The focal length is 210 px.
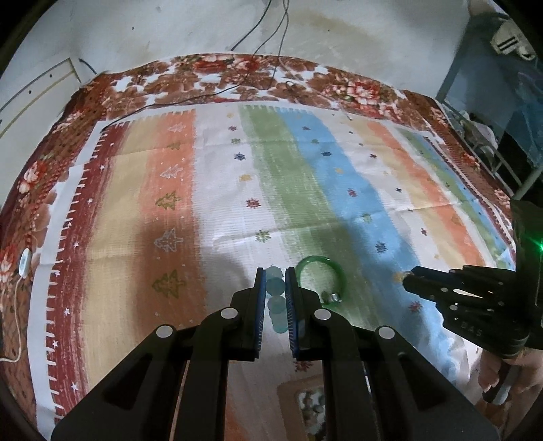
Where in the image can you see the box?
[305, 404]

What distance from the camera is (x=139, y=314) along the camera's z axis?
7.53 inches

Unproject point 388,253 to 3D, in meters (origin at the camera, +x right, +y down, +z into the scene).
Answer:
(0.190, 0.050, 0.311)

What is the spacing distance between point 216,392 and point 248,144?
1.410ft

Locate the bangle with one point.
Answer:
(319, 259)

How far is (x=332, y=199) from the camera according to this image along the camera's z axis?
0.360m

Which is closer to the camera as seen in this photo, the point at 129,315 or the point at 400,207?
the point at 129,315

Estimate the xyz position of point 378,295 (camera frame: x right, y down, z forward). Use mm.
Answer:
(152, 104, 266)

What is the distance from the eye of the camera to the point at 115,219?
257mm

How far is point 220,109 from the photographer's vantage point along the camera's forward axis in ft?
1.589

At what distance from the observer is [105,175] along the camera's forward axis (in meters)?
0.300

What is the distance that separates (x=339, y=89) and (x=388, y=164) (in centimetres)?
48.1

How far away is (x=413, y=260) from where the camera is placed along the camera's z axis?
306 mm

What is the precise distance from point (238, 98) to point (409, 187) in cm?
53.6

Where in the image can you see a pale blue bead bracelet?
(275, 287)

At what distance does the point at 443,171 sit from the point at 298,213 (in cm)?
68.5

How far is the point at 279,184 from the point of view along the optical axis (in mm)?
359

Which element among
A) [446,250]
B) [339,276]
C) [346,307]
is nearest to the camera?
[346,307]

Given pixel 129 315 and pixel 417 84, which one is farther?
pixel 417 84

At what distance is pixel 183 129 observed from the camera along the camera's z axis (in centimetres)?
40.9
